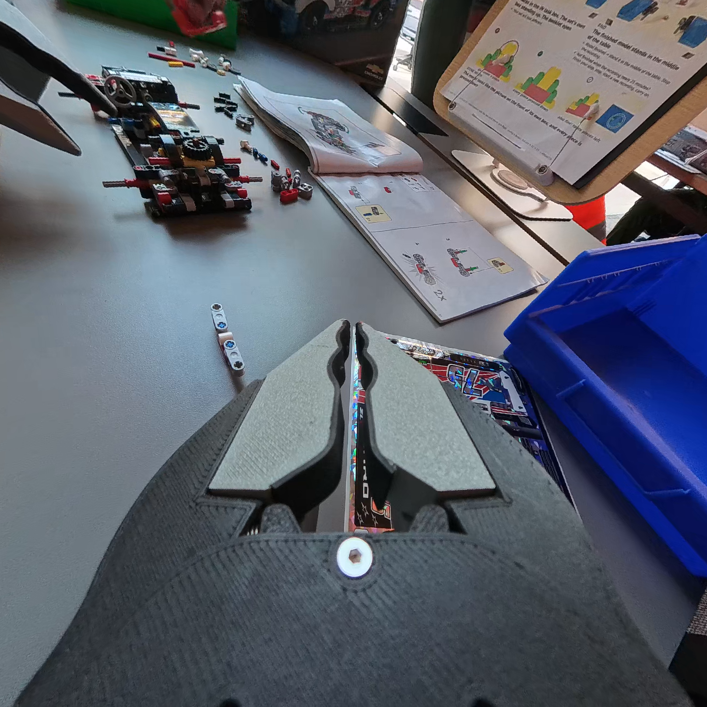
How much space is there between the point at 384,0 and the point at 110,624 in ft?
3.339

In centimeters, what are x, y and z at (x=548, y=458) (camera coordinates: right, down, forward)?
(14.4, 7.8, 21.9)

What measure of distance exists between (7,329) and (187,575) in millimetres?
213

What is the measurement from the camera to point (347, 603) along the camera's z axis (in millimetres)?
45

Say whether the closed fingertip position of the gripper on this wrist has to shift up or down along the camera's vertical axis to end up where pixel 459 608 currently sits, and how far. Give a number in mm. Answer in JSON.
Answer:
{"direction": "down", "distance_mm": 52}

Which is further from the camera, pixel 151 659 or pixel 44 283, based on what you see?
pixel 44 283

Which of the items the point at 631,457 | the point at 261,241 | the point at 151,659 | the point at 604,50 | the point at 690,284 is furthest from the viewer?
the point at 604,50

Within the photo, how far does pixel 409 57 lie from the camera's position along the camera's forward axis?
3.899 feet

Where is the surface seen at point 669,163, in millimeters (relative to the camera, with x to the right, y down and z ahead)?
(1129, -679, 1060)

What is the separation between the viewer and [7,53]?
0.646 ft

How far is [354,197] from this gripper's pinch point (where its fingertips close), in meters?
0.269

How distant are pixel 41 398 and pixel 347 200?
32.1 centimetres

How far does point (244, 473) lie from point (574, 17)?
0.669 meters

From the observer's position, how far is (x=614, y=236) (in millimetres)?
1348

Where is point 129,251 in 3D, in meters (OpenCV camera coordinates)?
(-0.170, -0.077, 0.224)

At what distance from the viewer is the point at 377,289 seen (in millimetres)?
278

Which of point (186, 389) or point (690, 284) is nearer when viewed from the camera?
point (186, 389)

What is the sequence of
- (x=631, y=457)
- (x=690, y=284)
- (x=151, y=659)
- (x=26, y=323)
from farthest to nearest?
(x=690, y=284), (x=631, y=457), (x=26, y=323), (x=151, y=659)

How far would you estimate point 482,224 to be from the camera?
1.395ft

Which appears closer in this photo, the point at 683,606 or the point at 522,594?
the point at 522,594

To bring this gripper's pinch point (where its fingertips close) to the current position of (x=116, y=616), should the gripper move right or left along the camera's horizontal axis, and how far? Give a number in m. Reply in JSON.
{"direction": "left", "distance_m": 0.036}

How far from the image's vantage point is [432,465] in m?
0.069

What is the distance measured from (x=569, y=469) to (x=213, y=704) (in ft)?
0.846

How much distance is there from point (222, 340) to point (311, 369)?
11.4 cm

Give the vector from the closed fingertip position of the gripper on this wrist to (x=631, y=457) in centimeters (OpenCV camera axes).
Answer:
(18.4, 8.3, 4.3)

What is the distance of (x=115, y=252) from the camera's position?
221mm

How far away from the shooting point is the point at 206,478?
6.6 centimetres
